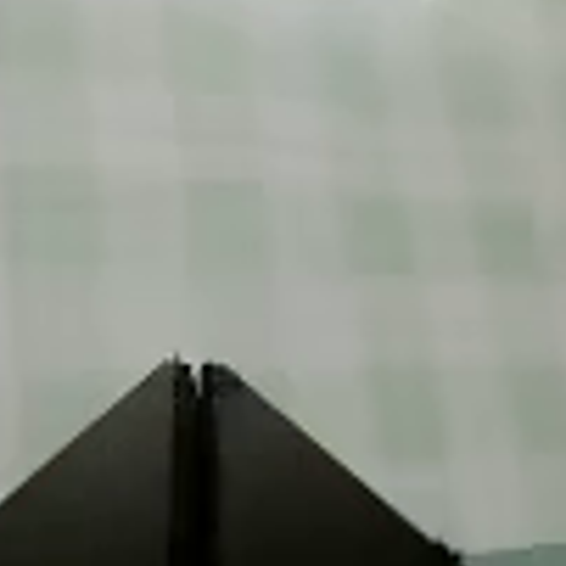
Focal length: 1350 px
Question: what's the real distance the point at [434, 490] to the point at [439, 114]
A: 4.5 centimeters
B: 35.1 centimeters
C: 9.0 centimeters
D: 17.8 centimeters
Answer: D

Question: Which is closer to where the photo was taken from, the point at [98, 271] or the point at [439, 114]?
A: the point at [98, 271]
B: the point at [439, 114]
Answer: A

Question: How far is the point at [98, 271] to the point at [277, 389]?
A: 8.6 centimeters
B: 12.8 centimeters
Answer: A

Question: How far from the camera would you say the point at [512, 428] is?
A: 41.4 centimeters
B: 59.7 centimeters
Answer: B

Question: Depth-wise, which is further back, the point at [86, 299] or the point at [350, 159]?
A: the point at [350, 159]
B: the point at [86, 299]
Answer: A

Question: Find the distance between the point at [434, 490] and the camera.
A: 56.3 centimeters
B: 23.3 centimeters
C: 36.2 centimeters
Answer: A

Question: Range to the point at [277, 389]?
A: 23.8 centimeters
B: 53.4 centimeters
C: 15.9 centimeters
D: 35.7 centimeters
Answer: B

